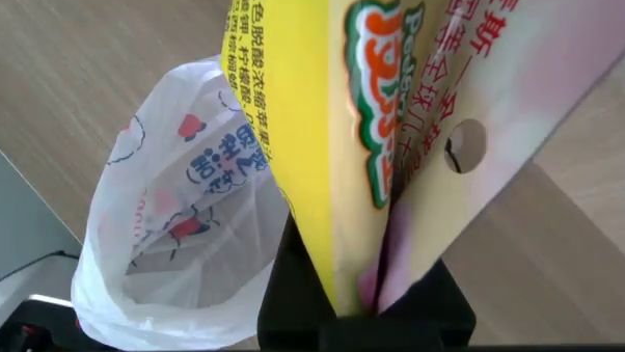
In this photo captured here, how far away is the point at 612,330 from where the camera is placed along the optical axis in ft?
1.390

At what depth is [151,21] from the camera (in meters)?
0.387

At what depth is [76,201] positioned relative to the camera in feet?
1.070

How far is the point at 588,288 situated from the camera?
42.4 centimetres

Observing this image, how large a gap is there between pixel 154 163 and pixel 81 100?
114 mm

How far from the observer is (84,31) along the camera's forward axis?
0.367 meters

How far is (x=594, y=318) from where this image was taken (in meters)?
0.422

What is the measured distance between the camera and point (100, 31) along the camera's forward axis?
1.218 ft

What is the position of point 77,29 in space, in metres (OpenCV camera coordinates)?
(-0.259, -0.161, 0.366)

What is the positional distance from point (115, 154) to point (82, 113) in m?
0.097

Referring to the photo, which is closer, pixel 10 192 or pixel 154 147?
pixel 154 147

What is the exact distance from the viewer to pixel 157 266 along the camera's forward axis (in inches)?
13.29

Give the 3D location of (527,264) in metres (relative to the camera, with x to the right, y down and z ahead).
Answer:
(0.264, 0.108, 0.415)

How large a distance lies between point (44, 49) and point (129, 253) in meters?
0.242

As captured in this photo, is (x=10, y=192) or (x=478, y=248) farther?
(x=10, y=192)
